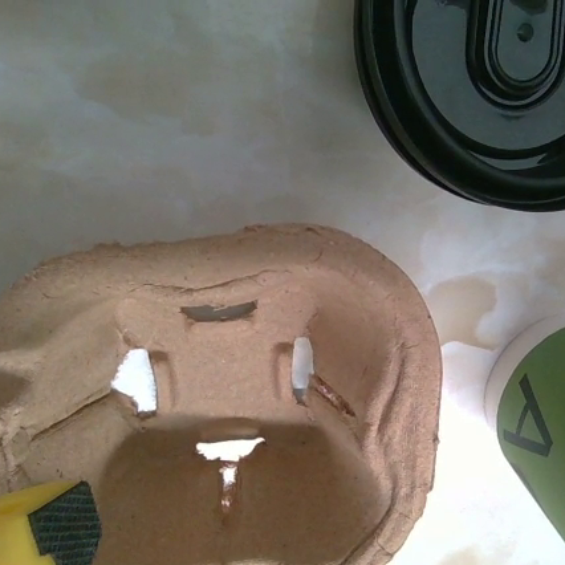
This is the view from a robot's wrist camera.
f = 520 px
- What is the depth gap between the gripper fingertips and the black lid, along the approach direction only, in cm?
- 8.4 cm
- which way to nudge the arm for the black lid, left or right
- Right
